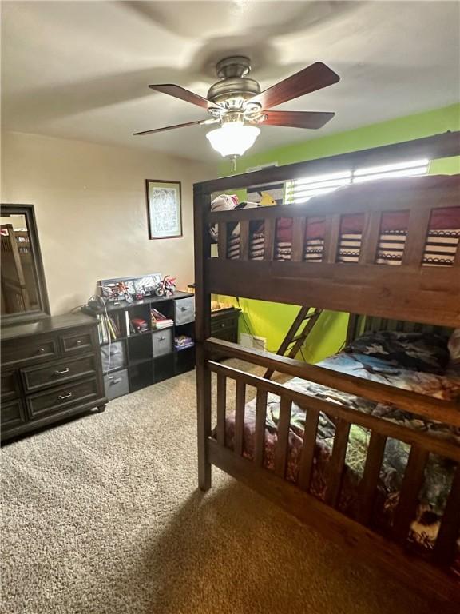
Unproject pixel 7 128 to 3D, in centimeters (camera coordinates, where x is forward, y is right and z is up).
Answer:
(224, -169, 136)

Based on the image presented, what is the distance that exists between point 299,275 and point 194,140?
2181 millimetres

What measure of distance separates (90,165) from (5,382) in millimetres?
1989

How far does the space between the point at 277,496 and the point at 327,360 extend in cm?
107

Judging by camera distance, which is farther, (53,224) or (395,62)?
(53,224)

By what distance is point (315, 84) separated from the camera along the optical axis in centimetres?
123

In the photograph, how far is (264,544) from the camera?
1.50 metres

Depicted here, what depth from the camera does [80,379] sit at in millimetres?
2475

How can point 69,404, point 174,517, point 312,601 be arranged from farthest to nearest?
point 69,404 → point 174,517 → point 312,601

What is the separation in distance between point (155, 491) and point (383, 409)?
144 centimetres

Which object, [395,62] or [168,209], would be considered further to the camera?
[168,209]

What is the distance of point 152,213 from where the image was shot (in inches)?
128

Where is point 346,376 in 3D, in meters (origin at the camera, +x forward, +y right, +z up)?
(1.09, 0.43, -0.26)

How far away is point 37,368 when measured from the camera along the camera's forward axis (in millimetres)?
2236

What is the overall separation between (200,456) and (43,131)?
8.85 feet

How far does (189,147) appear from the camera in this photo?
9.52 ft

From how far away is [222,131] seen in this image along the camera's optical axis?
4.96 ft

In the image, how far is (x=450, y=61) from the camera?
1.47 m

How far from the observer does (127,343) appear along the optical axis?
285 cm

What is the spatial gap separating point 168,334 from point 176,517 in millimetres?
1775

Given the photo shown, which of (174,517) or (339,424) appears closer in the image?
(339,424)

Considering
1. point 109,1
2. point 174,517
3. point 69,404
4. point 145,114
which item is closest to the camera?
point 109,1

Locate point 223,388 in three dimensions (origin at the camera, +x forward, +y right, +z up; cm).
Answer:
(156, -4, -43)
